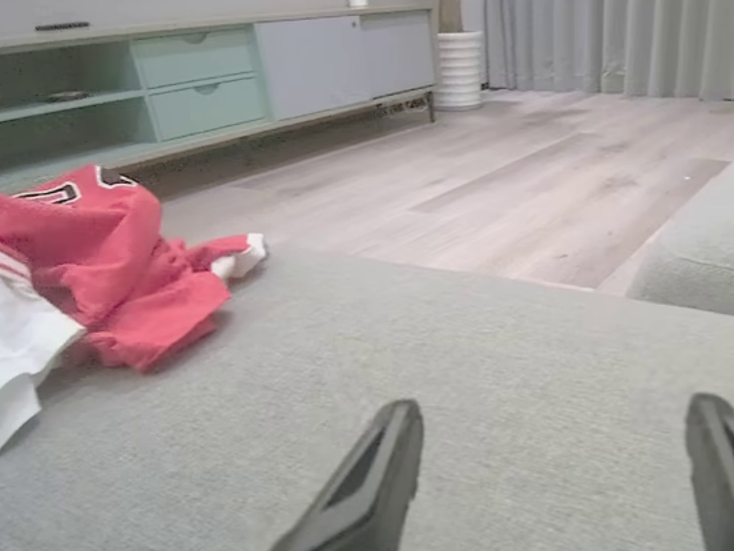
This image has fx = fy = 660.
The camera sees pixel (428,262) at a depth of 1.58 m.
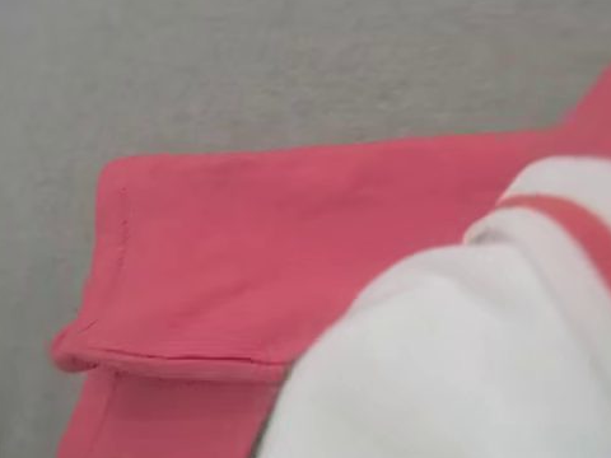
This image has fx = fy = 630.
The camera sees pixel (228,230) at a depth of 0.24 m.
